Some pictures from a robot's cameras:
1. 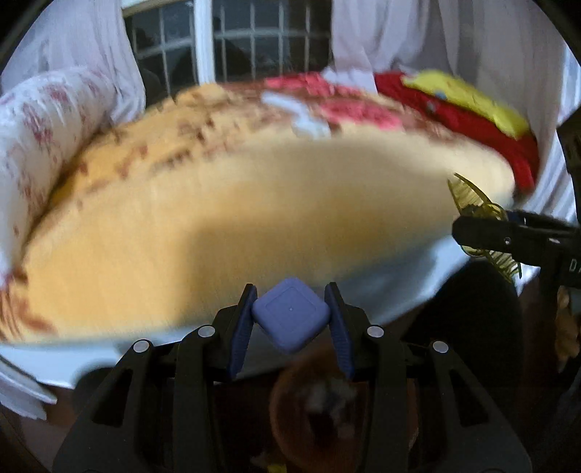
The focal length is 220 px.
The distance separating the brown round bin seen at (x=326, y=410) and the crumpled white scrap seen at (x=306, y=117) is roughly 64.5 centimeters.
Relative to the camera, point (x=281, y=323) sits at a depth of 9.7 centimeters.
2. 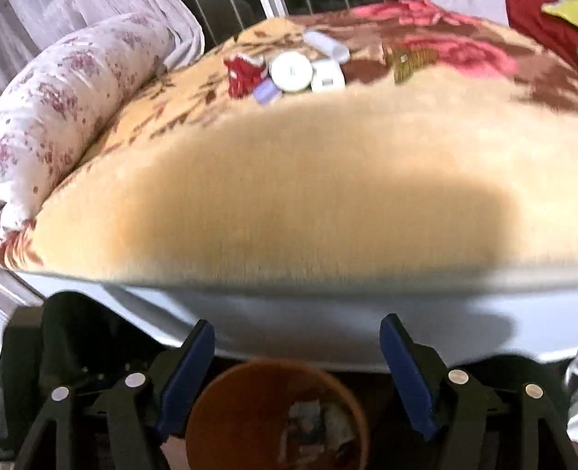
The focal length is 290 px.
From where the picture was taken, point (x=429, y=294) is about 17.3 centimeters away.
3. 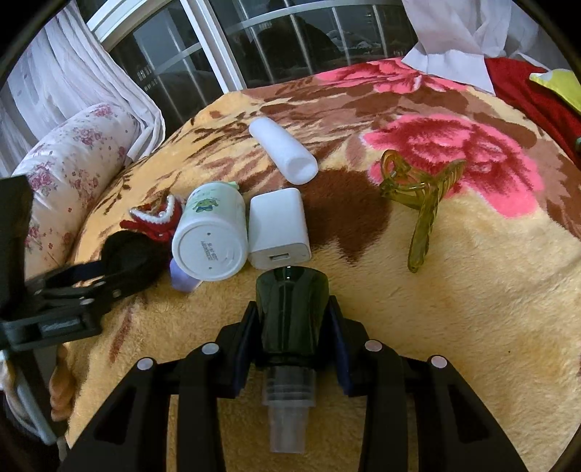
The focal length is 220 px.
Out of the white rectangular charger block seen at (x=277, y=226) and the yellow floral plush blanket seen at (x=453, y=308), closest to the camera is the yellow floral plush blanket.
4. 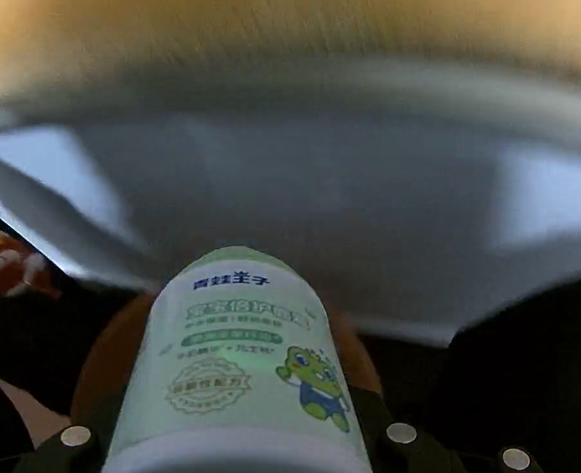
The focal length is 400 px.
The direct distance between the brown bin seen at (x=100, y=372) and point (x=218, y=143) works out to 21.2 centimeters.
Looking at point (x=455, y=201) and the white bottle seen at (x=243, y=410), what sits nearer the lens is the white bottle seen at (x=243, y=410).
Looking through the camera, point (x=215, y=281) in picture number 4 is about 10.3 centimeters away.
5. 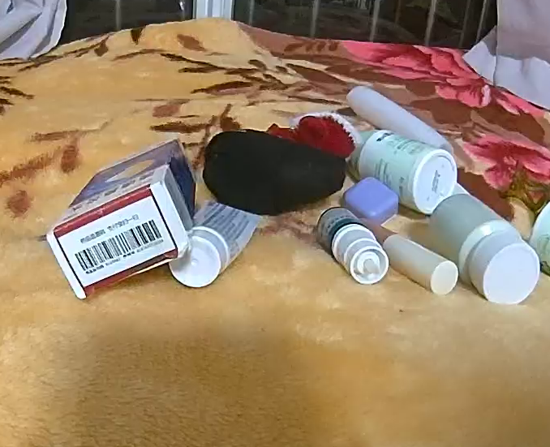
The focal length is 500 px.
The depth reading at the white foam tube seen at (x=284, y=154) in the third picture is 16.7 centimeters.
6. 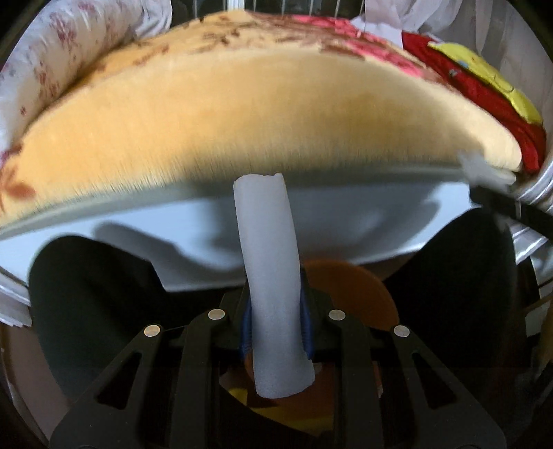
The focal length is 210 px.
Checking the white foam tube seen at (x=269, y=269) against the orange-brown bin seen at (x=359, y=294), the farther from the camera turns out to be the orange-brown bin.
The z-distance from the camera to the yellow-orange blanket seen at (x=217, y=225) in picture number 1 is 16.1 centimeters.
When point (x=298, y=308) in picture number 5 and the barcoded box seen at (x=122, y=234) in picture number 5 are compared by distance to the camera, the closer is the barcoded box seen at (x=122, y=234) in picture number 5.
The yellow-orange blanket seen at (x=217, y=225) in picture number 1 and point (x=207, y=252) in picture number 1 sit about 2.3 centimeters from each other.
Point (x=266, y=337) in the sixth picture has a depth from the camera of 8.7 centimeters.
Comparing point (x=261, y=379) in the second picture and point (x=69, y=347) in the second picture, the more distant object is point (x=261, y=379) in the second picture.
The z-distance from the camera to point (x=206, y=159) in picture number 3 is 27.0 centimeters.
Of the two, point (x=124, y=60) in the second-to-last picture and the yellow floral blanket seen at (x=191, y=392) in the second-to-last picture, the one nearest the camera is the yellow floral blanket seen at (x=191, y=392) in the second-to-last picture.
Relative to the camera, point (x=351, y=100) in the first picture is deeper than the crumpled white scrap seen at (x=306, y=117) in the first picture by 14.0 centimeters.
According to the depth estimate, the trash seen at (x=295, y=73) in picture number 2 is 28.7 centimeters from the camera.
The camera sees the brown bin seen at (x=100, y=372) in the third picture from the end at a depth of 28.9 centimeters.
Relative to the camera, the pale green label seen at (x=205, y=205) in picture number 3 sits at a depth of 12.5 centimeters.
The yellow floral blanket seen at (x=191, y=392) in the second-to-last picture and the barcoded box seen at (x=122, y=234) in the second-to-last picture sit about 6.4 centimeters from each other.
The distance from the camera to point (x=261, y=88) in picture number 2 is 31.8 centimeters.
